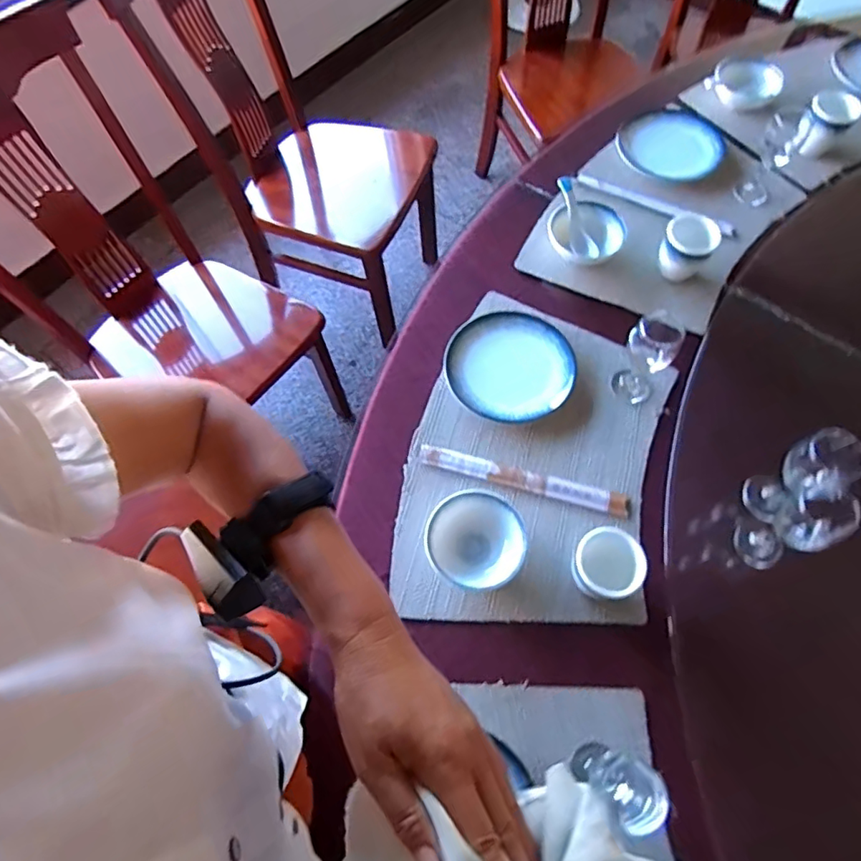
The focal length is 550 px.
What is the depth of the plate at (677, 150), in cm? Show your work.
Edges: (615, 145), (726, 145)
True size: about 19.0 cm
Size in pixels = 726 - 615 = 111 px
Depth = focal length * true size / size in pixels = 550 * 19.0 / 111 = 94.1 cm
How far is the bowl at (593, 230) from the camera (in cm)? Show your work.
Edges: (547, 233), (626, 233)
True size: about 12.2 cm
Size in pixels = 626 - 547 = 79 px
Depth = focal length * true size / size in pixels = 550 * 12.2 / 79 = 84.9 cm
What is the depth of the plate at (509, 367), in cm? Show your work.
Edges: (443, 367), (576, 367)
True size: about 18.6 cm
Size in pixels = 576 - 443 = 133 px
Depth = focal length * true size / size in pixels = 550 * 18.6 / 133 = 76.9 cm
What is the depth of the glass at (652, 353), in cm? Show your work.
Edges: (671, 317), (616, 395)
True size: about 12.2 cm
Size in pixels = sqrt((671 - 616)^2 + (395 - 317)^2) = 95 px
Depth = focal length * true size / size in pixels = 550 * 12.2 / 95 = 70.6 cm
